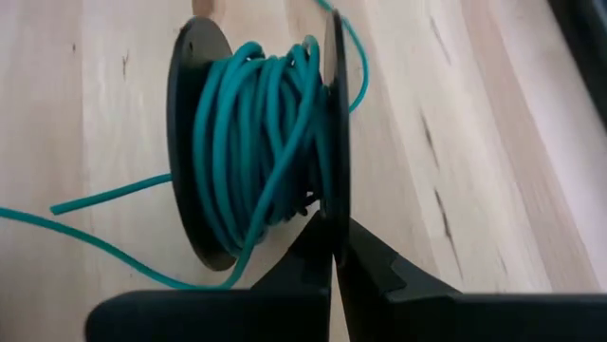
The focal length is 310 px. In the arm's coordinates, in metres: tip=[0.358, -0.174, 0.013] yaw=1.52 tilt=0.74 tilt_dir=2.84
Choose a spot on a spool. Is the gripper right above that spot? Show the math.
Spool: at (194, 142)
Where the gripper would land: (320, 233)
Error right in the picture ≈ -0.046 m
Error up in the picture ≈ 0.013 m
Picture right, in the arm's axes = (cos(yaw), sin(yaw)) = (cos(1.52), sin(1.52)) = (0.051, 0.999)
Picture up, in the arm's axes = (-sin(yaw), cos(yaw)) = (-0.999, 0.051)
Move = error right × picture right + error up × picture up = -0.046 × (0.051, 0.999) + 0.013 × (-0.999, 0.051) = (-0.015, -0.045) m
Goal = tip + move = (0.358, -0.174) + (-0.015, -0.045) = (0.343, -0.219) m
Length of the move = √((-0.015)² + (-0.045)²) = 0.047 m
Lined up (within 0.02 m)? 0.047 ≥ 0.02, so no
